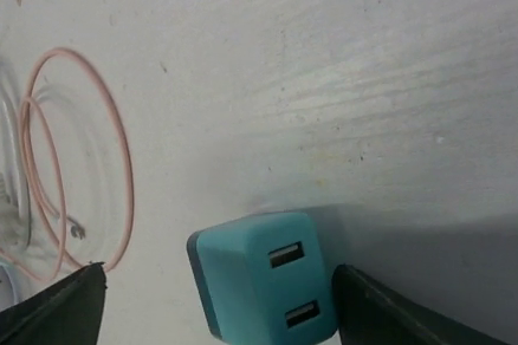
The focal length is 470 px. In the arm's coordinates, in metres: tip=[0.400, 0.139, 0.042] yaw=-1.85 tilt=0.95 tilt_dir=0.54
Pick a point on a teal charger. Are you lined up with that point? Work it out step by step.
Teal charger: at (264, 286)
Where the gripper would land, going straight down: (218, 275)
Error right in the picture ≈ 0.022 m
Error up in the picture ≈ 0.004 m
Picture right, in the arm's axes = (cos(yaw), sin(yaw)) = (cos(-1.85), sin(-1.85)) = (-0.276, -0.961)
Picture up, in the arm's axes = (-sin(yaw), cos(yaw)) = (0.961, -0.276)
Move = error right · picture right + error up · picture up = 0.022 · (-0.276, -0.961) + 0.004 · (0.961, -0.276) = (-0.002, -0.022) m
Goal = tip + move = (0.400, 0.139) + (-0.002, -0.022) = (0.398, 0.117) m
Distance to move = √((-0.002)² + (-0.022)²) = 0.022 m
Lined up (within 0.02 m)? 0.022 ≥ 0.02, so no
